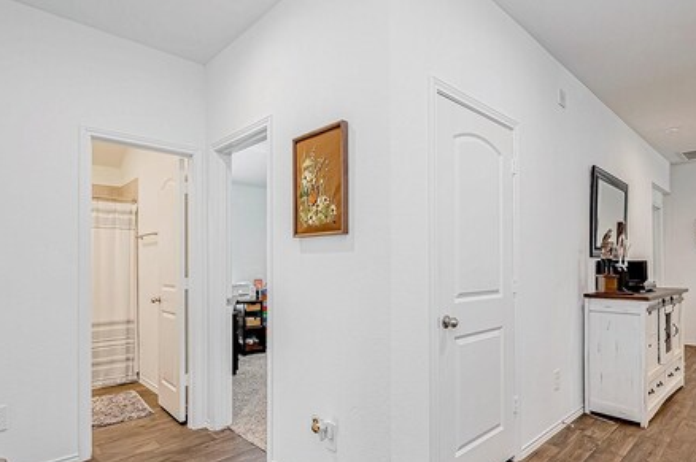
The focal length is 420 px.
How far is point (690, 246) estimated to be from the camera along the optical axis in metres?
5.46

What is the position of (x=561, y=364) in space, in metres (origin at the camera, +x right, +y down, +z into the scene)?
(1.53, 0.95, 2.77)

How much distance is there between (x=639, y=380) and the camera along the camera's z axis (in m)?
2.65

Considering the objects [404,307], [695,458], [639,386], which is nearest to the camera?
[404,307]

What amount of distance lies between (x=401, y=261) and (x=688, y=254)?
5.98m

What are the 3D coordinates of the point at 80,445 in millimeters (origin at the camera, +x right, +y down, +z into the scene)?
(-1552, 1270, 2595)

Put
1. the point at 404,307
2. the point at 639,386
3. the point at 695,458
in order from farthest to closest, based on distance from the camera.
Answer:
the point at 639,386 > the point at 695,458 > the point at 404,307

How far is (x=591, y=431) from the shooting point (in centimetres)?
264

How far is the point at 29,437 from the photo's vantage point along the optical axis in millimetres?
2467

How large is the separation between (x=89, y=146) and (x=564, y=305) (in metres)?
3.31

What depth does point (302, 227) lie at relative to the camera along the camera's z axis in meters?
2.14

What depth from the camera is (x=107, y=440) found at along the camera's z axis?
2.89 meters

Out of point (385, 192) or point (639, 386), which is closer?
point (385, 192)

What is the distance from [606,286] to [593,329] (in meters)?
0.41

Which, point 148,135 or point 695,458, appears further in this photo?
point 148,135

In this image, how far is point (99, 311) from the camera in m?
4.57

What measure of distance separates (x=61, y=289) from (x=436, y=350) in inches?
86.5

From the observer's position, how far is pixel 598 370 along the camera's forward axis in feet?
9.55

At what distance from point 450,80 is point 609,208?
244 cm

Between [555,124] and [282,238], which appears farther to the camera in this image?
[555,124]

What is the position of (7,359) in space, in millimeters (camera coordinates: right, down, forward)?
(-1801, 701, 2449)

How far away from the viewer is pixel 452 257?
1.98 meters

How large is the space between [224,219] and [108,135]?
829 millimetres
